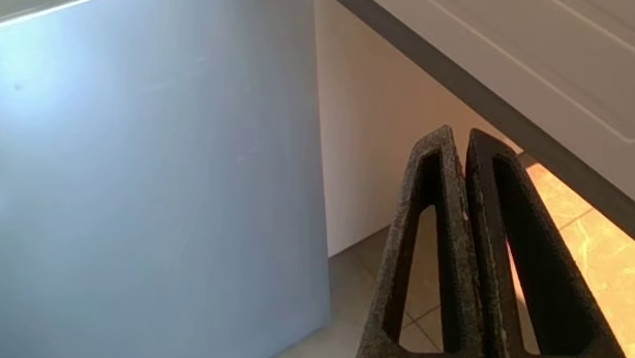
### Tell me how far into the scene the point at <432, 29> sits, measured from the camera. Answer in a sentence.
In this image, the depth of the point at <432, 29> is roughly 48.6 centimeters.

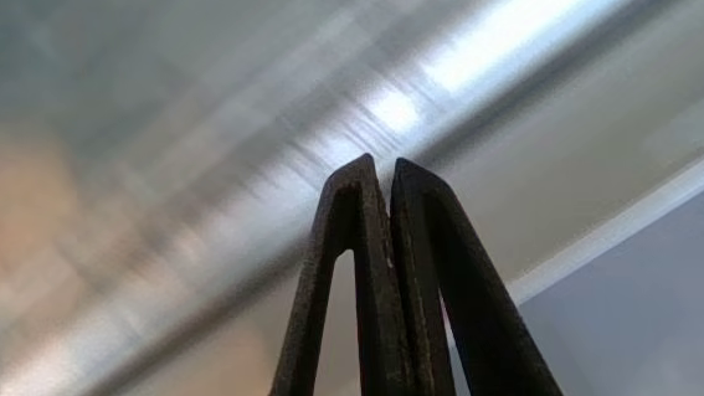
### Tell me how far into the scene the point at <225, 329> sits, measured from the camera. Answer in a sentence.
In this image, the depth of the point at <225, 329> is roughly 34.4 centimeters.

